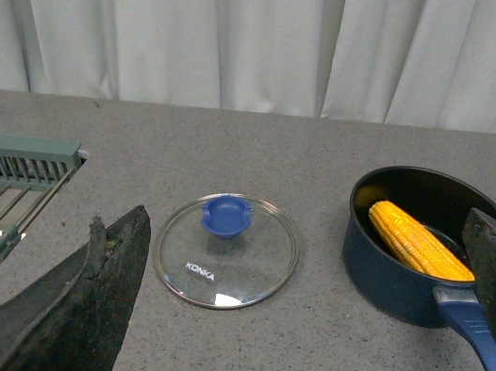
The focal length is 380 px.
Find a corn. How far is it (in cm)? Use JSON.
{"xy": [413, 244], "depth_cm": 38.9}
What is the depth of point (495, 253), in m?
0.085
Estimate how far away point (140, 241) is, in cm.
9.0
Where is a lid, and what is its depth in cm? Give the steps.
Location: (226, 250)
Edges: (155, 251), (298, 251)
Apparent size = 298 − 155 = 143 px
True size ≈ 16.7 cm
Depth = focal length × true size ÷ apparent size = 380 × 16.7 ÷ 143 = 44.4 cm
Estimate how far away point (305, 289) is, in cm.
41.0
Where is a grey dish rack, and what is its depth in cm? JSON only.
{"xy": [17, 172], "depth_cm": 63.0}
